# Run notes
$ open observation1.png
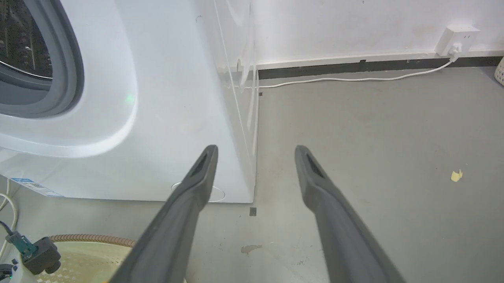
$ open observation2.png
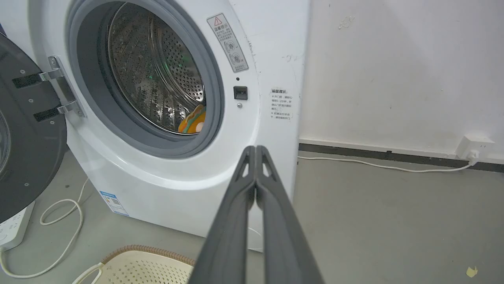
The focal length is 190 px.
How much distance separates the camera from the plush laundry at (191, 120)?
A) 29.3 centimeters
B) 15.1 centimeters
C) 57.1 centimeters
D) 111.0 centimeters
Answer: C
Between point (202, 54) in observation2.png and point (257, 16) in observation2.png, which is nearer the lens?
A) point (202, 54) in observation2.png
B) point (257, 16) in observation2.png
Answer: B
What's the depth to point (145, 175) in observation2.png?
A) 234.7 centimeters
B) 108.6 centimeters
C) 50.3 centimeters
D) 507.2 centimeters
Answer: C
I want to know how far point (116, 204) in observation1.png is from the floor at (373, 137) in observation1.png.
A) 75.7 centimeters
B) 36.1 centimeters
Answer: A
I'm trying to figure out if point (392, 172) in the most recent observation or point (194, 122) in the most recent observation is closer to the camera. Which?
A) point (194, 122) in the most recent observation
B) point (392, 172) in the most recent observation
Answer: A
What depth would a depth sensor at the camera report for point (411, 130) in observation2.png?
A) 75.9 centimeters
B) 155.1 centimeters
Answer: A
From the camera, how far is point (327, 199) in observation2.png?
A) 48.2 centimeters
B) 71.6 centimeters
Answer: B
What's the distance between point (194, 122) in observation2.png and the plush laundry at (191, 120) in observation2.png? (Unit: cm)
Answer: 0.9 centimeters.
